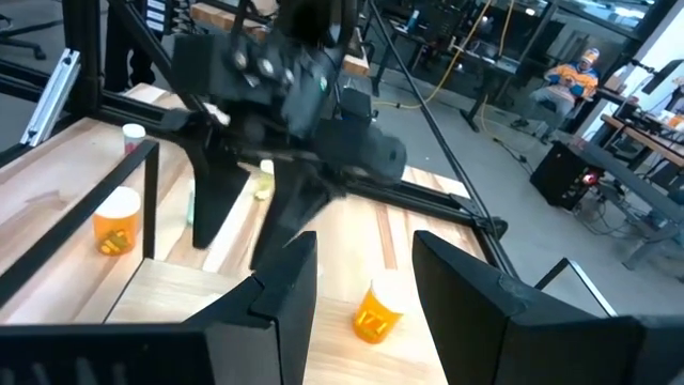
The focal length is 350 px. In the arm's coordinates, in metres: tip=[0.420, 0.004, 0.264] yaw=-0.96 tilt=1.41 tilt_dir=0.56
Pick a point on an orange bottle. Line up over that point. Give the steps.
Orange bottle: pixel (373, 310)
Spot straight below the gripper: below the picture
Offset right in the picture ≈ 0.083 m
Offset up in the picture ≈ 0.142 m
Picture right, in the arm's axes = (cos(yaw), sin(yaw)) = (cos(-0.96), sin(-0.96)) = (0.574, -0.819)
Picture up, in the arm's axes = (-sin(yaw), cos(yaw)) = (0.819, 0.574)
Move = offset right * picture right + offset up * picture up = 0.083 * (0.574, -0.819) + 0.142 * (0.819, 0.574) = (0.164, 0.014) m
New position = tip + move = (0.420, 0.004) + (0.164, 0.014) = (0.584, 0.018) m
Distance to move = sqrt(0.164^2 + 0.014^2) = 0.165 m
Lined up already (within 0.02 m)? 0.165 >= 0.02, so no
